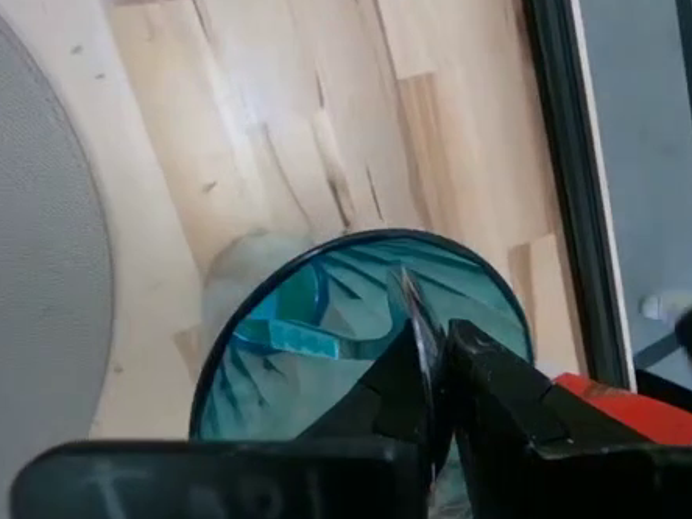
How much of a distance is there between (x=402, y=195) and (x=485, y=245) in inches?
2.58

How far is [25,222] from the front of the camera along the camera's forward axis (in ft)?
0.758

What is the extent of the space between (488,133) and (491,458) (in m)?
0.258

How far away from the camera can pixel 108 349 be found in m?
0.248

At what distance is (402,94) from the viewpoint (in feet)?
0.917

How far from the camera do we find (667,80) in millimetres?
1457

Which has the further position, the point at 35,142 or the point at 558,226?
the point at 558,226

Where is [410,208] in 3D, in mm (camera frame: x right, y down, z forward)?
(38, -30, 290)

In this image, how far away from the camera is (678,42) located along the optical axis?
145.3 cm

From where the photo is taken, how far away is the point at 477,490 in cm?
8.5

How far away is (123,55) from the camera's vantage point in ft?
0.770

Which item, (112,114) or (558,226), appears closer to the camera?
(112,114)

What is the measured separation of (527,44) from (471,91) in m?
0.051

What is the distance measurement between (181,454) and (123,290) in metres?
0.232

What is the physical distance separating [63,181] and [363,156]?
0.143 m

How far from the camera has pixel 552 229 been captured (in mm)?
326

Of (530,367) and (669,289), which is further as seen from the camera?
(669,289)

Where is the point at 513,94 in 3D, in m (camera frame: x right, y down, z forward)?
(0.104, -0.103, 0.302)

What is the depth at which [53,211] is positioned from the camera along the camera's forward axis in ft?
0.767

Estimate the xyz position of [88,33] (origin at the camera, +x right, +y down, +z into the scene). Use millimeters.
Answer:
(-112, -99, 230)

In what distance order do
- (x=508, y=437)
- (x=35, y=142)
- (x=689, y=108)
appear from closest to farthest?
(x=508, y=437)
(x=35, y=142)
(x=689, y=108)

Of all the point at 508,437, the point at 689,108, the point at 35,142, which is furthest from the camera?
the point at 689,108

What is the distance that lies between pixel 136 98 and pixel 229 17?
59mm
